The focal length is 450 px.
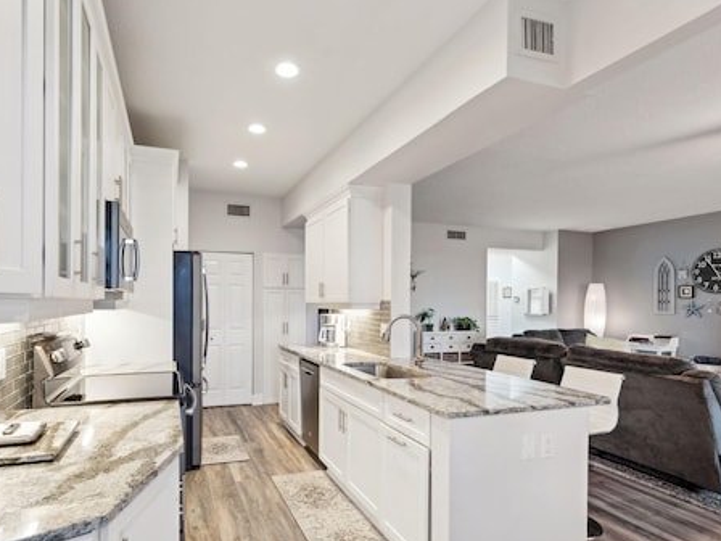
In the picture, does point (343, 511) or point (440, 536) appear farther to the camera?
point (343, 511)

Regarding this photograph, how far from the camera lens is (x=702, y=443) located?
333 centimetres

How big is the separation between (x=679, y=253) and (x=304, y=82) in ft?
23.6

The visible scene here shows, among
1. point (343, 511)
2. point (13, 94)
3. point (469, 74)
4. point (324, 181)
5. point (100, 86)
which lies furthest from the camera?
point (324, 181)

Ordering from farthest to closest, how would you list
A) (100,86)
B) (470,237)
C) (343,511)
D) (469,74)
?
(470,237)
(343,511)
(469,74)
(100,86)

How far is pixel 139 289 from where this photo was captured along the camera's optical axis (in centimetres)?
315

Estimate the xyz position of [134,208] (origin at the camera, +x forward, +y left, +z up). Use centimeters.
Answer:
(317, 167, 45)

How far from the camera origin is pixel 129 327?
3085mm

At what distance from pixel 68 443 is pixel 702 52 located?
350cm

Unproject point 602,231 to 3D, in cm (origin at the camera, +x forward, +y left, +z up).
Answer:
(879, -437, 70)

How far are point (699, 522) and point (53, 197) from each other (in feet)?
12.9

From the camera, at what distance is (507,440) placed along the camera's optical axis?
219 cm

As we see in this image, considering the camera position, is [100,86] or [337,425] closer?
[100,86]

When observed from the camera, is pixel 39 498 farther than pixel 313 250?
No

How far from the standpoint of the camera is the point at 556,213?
696cm

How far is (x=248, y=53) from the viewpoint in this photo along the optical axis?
2552 millimetres

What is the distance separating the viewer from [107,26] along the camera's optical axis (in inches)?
80.5

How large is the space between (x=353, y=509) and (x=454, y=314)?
5041 millimetres

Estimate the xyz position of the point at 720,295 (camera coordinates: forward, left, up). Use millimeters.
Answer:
(7087, -5132, -377)

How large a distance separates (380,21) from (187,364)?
269 cm

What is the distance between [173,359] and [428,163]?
2.39m

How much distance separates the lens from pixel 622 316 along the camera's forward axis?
8.38 m

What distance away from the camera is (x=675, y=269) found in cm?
768
